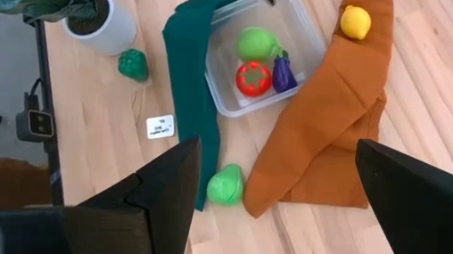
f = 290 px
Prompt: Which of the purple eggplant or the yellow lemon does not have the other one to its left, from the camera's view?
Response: the purple eggplant

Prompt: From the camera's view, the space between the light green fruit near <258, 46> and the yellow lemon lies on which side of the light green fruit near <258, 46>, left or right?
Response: right

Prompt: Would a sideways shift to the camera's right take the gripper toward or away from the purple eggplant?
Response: toward

